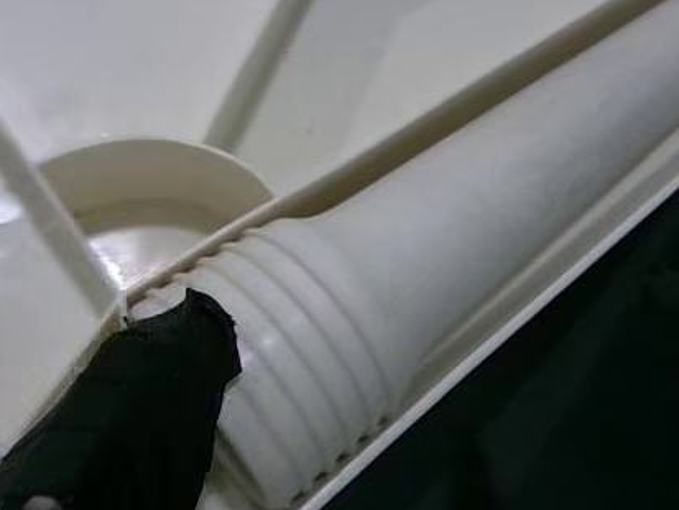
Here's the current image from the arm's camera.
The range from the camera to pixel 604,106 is 15.4 centimeters.
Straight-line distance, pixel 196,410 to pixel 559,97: 11.0 centimeters.
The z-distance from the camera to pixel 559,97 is 15.1 centimeters.
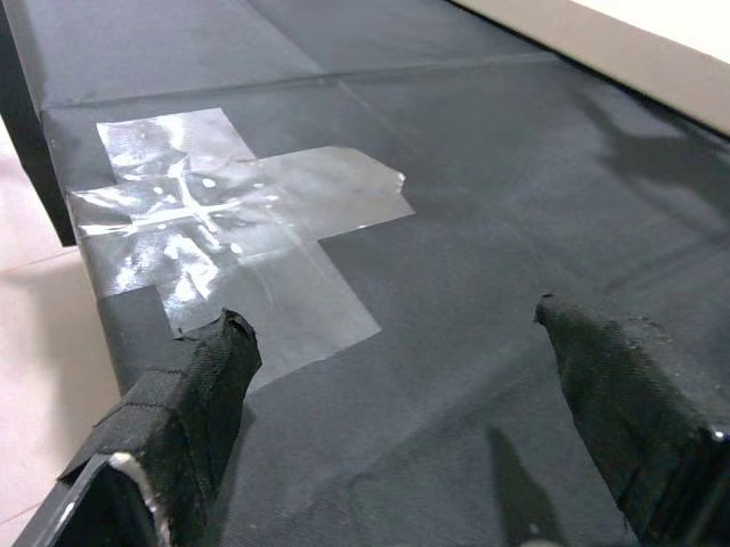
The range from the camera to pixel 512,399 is 15.6 centimeters.
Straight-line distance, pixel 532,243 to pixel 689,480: 15.9 centimeters.
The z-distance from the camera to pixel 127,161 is 21.4 centimeters.
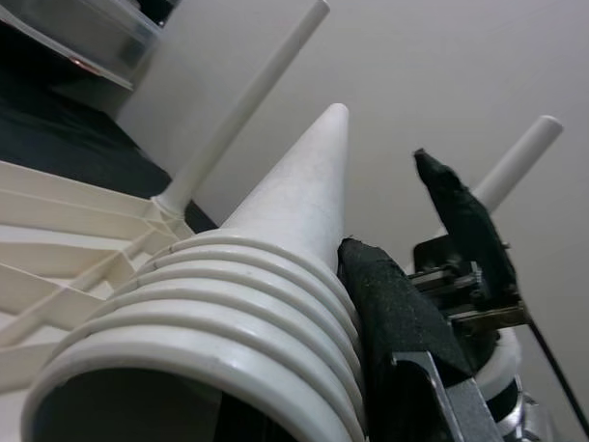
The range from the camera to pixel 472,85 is 68.0 centimeters.
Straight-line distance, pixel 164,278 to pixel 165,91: 90.6 centimeters.
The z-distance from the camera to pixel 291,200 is 10.1 centimeters.
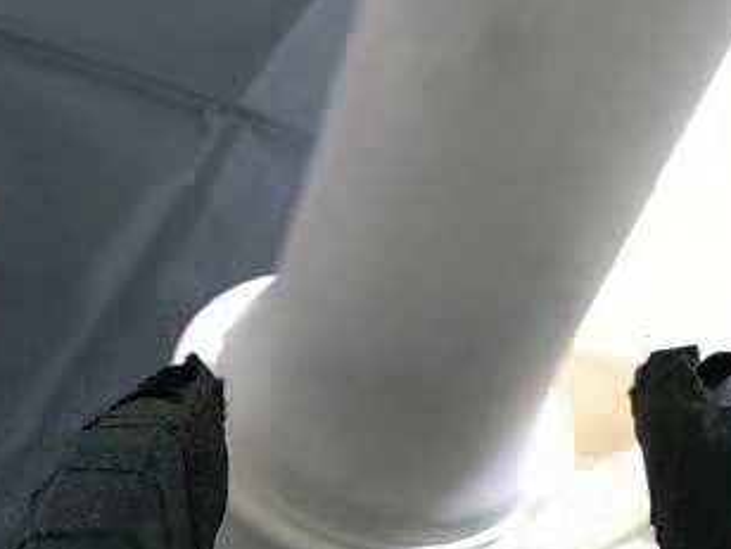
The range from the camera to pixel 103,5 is 27.2 centimeters.
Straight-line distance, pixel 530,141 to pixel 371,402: 3.7 centimeters.
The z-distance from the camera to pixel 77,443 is 8.1 centimeters.
